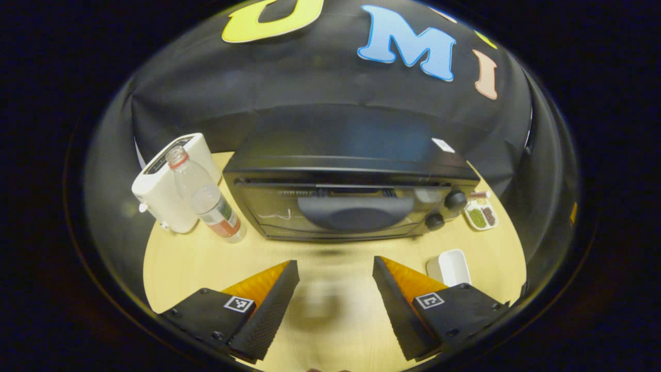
**how far past the plastic bottle seen at (206, 201) is the point at (459, 115), depth-wise
(a) 4.1 inches (b) 6.5 inches (c) 16.3 inches (d) 10.3 inches**
(d)

**what is distance of the point at (406, 181) to the camera
(a) 2.7 inches (b) 5.5 inches**
(b)

**From the camera, how far is the bare counter seen at (206, 258)?
(a) 5.8 inches (b) 8.4 inches**
(b)

**What's the front-to-back distance from the point at (440, 242) to the point at (228, 95), relative to the camera?
(a) 1.9 inches (b) 3.5 inches**
(b)

